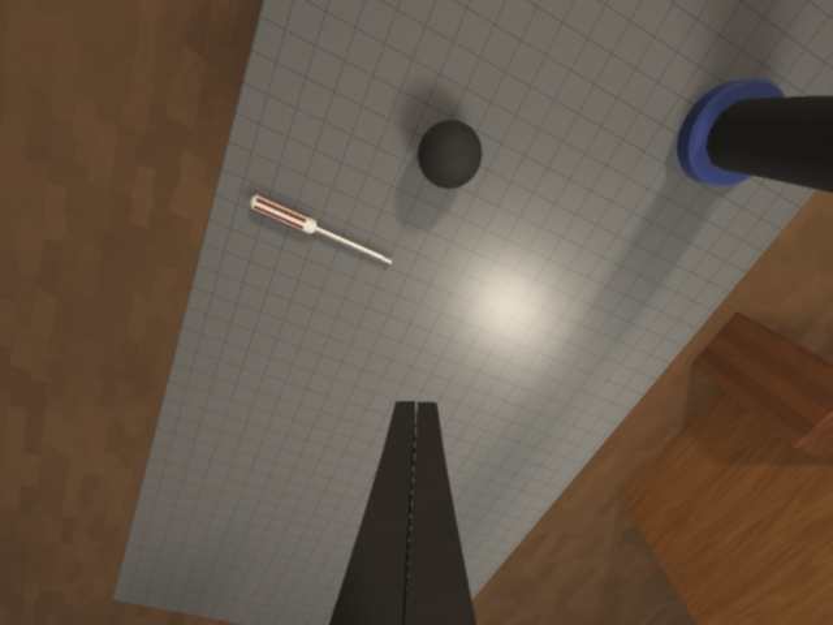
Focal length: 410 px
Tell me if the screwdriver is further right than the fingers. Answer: No
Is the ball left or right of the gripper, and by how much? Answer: 0.016 m to the right
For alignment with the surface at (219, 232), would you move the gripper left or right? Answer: Left
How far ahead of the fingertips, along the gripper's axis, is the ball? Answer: 0.263 m
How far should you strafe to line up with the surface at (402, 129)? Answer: 0.026 m to the left
